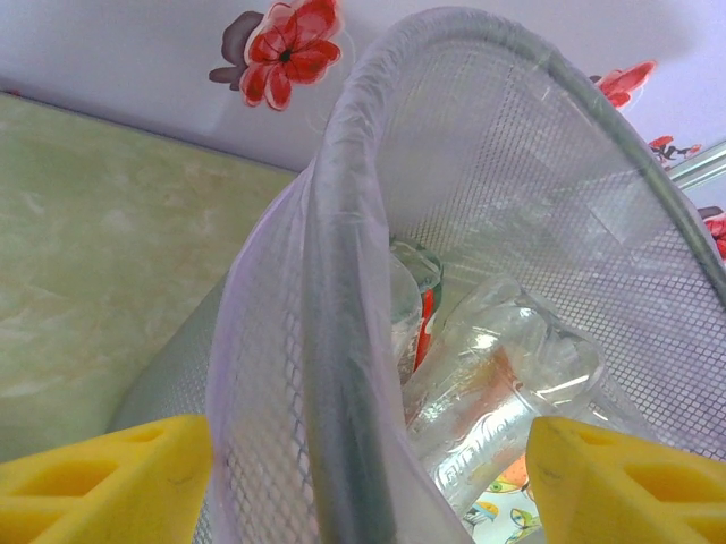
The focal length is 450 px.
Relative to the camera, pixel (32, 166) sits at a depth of 30.4cm.
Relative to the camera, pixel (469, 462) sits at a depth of 19.8cm.
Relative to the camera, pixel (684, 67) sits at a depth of 45.4cm.
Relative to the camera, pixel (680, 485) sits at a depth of 6.9cm.
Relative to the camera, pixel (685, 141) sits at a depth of 58.8cm.
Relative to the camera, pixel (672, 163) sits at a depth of 63.6cm.
